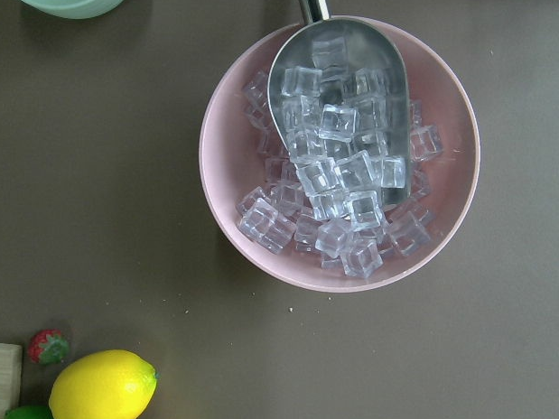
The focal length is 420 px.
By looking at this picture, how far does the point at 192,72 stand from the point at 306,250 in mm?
210

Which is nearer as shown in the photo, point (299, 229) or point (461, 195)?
point (461, 195)

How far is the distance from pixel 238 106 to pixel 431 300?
0.802 ft

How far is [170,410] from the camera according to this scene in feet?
1.28

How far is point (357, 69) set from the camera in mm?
311

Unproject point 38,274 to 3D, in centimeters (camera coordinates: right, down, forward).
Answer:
(-23.5, 6.3, 40.6)

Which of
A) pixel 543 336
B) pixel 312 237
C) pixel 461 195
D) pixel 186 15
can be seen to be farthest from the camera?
pixel 186 15

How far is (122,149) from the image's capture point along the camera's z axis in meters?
0.41

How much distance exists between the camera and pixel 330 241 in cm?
31.6

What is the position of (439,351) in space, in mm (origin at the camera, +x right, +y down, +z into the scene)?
(146, 130, 381)

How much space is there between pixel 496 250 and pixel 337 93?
8.30 inches

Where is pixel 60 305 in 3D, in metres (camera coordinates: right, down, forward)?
(-0.212, 0.093, 0.403)

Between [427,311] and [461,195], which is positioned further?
[427,311]

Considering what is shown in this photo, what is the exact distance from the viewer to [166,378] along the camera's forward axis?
0.39 m

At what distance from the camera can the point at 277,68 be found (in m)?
0.30

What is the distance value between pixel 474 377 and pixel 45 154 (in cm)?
45.8

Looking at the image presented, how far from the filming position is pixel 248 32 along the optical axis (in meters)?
0.41

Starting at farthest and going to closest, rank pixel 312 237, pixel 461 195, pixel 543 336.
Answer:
pixel 543 336 > pixel 312 237 > pixel 461 195

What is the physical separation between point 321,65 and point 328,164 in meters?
0.07

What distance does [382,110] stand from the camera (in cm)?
30.9

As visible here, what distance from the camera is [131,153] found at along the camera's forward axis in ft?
1.34

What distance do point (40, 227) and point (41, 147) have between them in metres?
0.08

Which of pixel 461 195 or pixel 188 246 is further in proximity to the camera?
pixel 188 246
